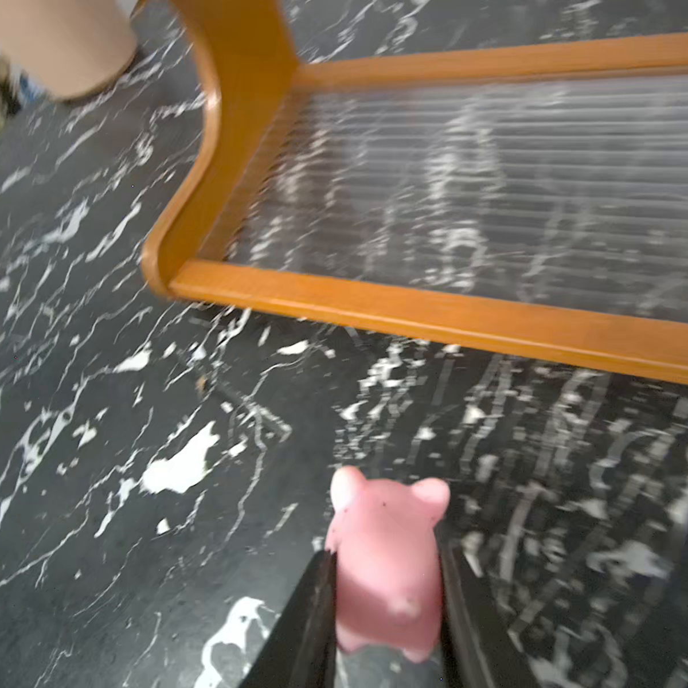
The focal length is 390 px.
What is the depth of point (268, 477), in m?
0.169
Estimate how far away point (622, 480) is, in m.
0.140
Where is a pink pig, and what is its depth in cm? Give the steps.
Pixel: (380, 538)
Edge pixels: (337, 561), (439, 567)
Size in the image = sqrt((439 - 337)^2 + (567 - 561)^2) = 102 px
Physical size ≈ 2.2 cm
Distance from the camera = focal length * physical size / size in the image = 390 * 2.2 / 102 = 8.4 cm
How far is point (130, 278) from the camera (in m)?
0.243
